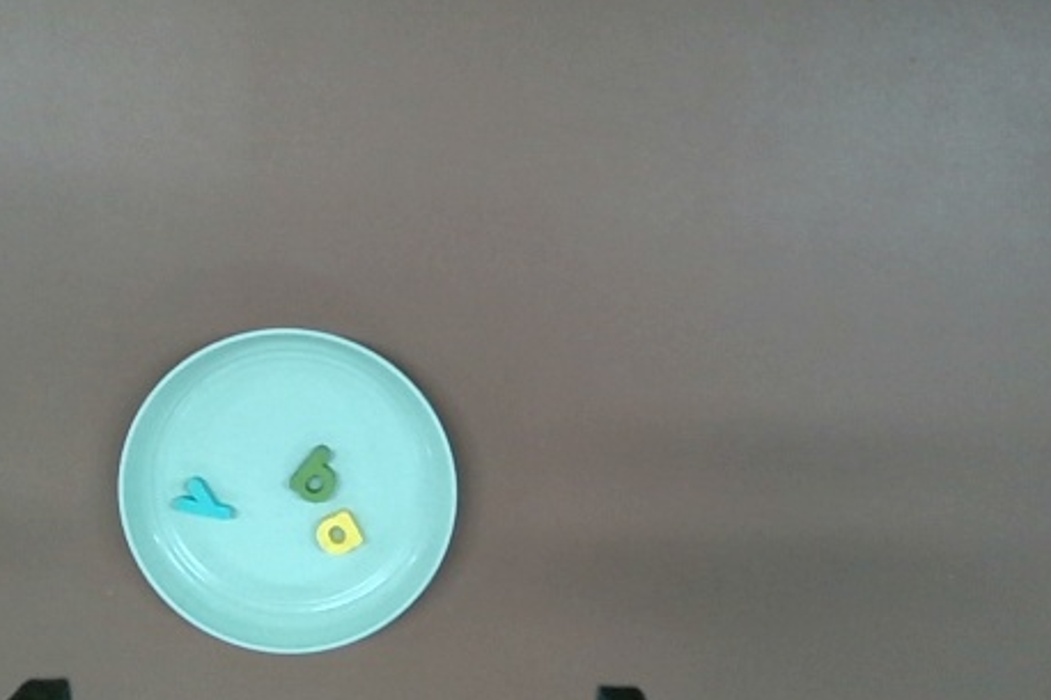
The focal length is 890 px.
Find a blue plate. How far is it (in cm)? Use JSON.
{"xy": [285, 469], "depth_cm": 54.0}
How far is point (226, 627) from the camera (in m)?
0.548
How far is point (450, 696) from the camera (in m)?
0.571
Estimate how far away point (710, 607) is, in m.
0.559
